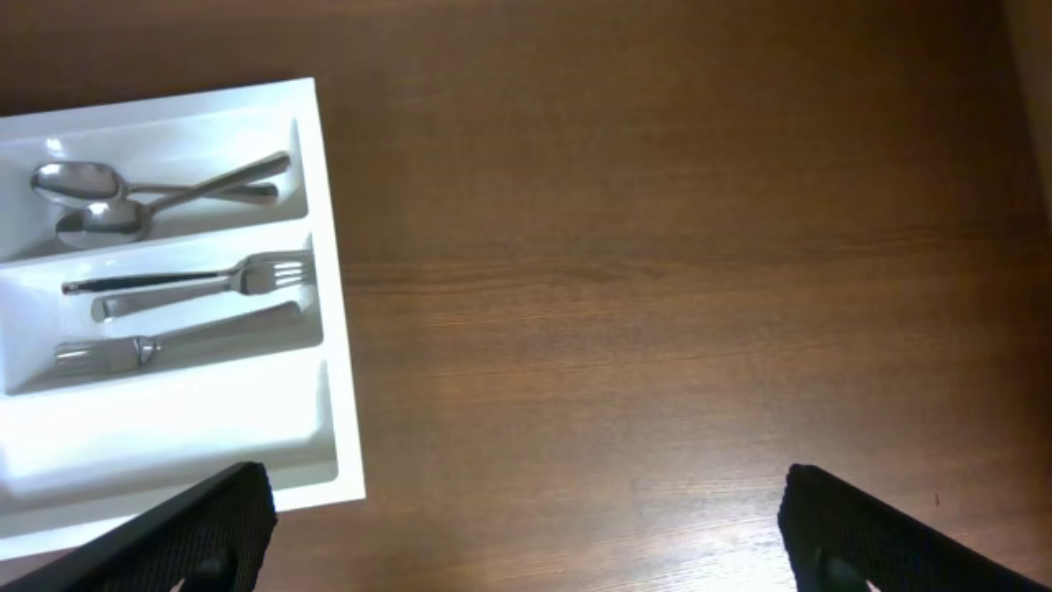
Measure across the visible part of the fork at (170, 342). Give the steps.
Physical span ~ 20.4 cm
Edges: (54, 364), (300, 319)
Apparent span = sqrt((300 - 54)**2 + (364 - 319)**2) = 250 px
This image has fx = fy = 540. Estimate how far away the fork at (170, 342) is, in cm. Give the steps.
Depth = focal length * physical span / apparent span = 540 * 20.4 / 250 = 44.1 cm
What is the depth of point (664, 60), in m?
0.506
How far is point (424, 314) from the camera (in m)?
0.463
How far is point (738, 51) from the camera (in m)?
0.512
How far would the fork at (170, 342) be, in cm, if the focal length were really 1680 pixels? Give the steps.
Depth = focal length * physical span / apparent span = 1680 * 20.4 / 250 = 137.1 cm
